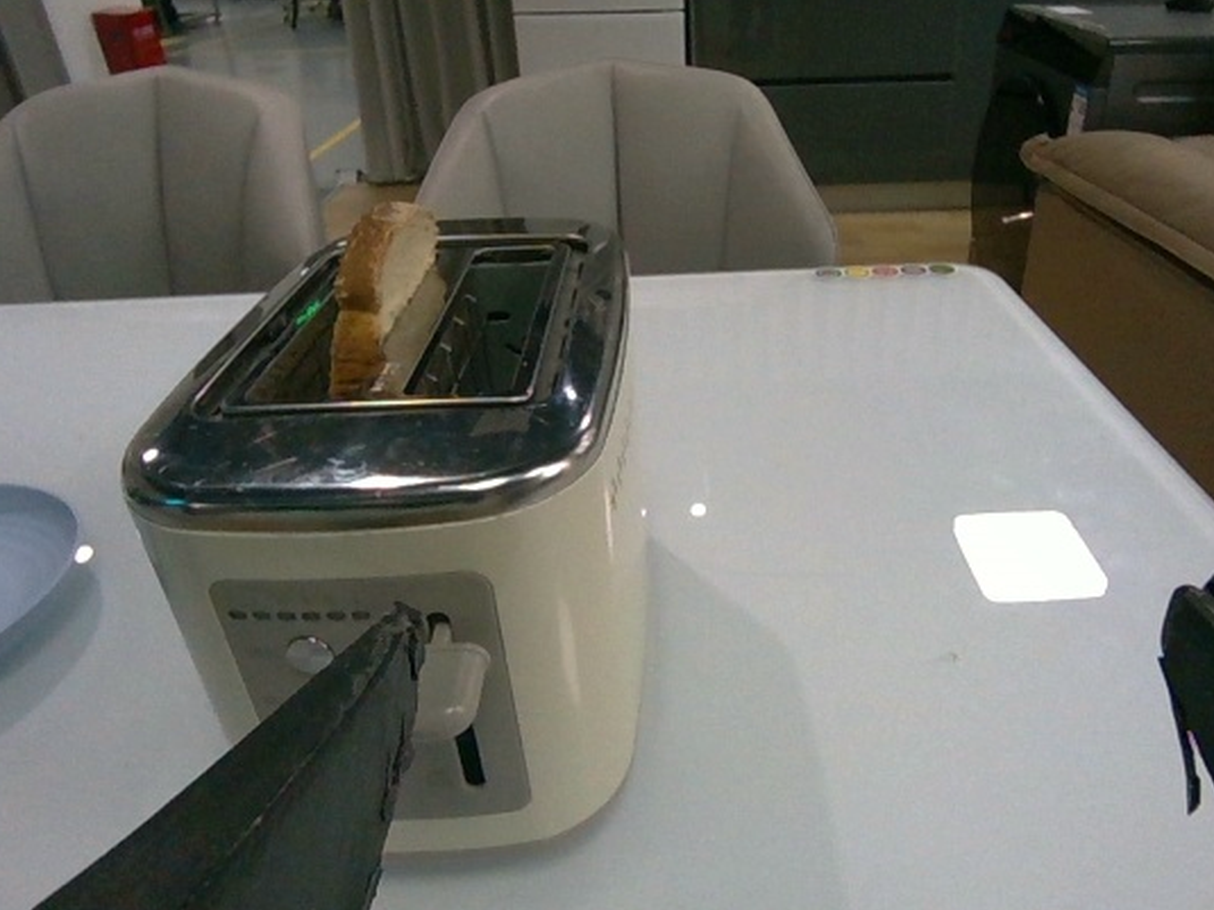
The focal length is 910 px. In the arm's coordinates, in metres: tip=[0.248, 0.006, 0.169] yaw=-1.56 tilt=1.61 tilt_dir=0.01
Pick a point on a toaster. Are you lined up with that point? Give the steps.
Toaster: pixel (384, 516)
Spot straight below the gripper: below the picture
Offset right in the picture ≈ -0.093 m
Offset up in the picture ≈ 0.130 m
Picture right, in the arm's axes = (cos(yaw), sin(yaw)) = (cos(-1.56), sin(-1.56)) = (0.011, -1.000)
Picture up, in the arm's axes = (-sin(yaw), cos(yaw)) = (1.000, 0.011)
Move = offset right * picture right + offset up * picture up = -0.093 * (0.011, -1.000) + 0.130 * (1.000, 0.011) = (0.129, 0.094) m
Target = tip + move = (0.248, 0.006) + (0.129, 0.094) = (0.377, 0.100) m
Distance to move = sqrt(0.129^2 + 0.094^2) = 0.160 m
Lined up (within 0.02 m)? 0.160 >= 0.02, so no
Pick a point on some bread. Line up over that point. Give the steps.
Bread: pixel (384, 287)
Spot straight below the gripper: below the picture
Offset right in the picture ≈ -0.117 m
Offset up in the picture ≈ 0.233 m
Picture right, in the arm's axes = (cos(yaw), sin(yaw)) = (cos(-1.56), sin(-1.56)) = (0.011, -1.000)
Picture up, in the arm's axes = (-sin(yaw), cos(yaw)) = (1.000, 0.011)
Move = offset right * picture right + offset up * picture up = -0.117 * (0.011, -1.000) + 0.233 * (1.000, 0.011) = (0.232, 0.120) m
Target = tip + move = (0.248, 0.006) + (0.232, 0.120) = (0.480, 0.126) m
Distance to move = sqrt(0.232^2 + 0.120^2) = 0.261 m
Lined up to begin with (within 0.02 m)? 0.261 >= 0.02, so no
